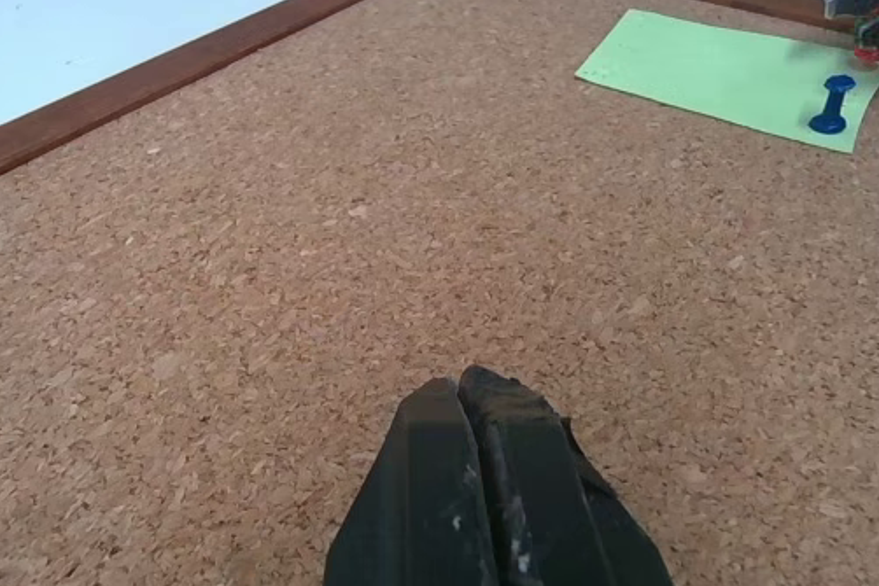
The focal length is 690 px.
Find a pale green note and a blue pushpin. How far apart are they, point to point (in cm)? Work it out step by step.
Pale green note: pixel (753, 81), depth ≈ 18.6 cm
Blue pushpin: pixel (829, 121), depth ≈ 16.7 cm
Difference across the image ≈ 1.9 cm
Depth difference = 18.6 - 16.7 = 1.9 cm
Distance = √(difference across the image² + depth difference²) = √(1.9² + 1.9²) = 2.7 cm
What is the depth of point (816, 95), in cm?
18.0
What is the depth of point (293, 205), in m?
0.152
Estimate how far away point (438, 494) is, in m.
0.067
